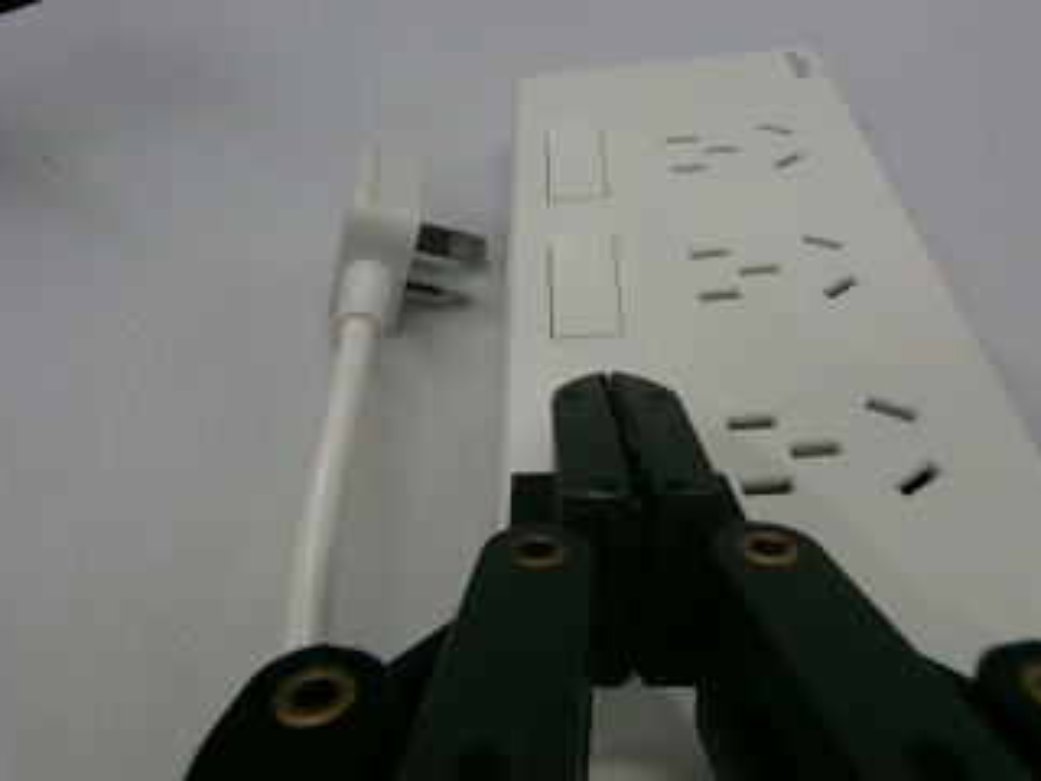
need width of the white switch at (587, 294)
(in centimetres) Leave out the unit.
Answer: 1.3
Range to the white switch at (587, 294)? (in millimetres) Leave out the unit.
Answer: 141
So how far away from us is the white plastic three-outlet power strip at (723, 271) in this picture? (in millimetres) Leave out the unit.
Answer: 142
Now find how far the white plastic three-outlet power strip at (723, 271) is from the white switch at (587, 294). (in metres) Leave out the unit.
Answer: 0.028
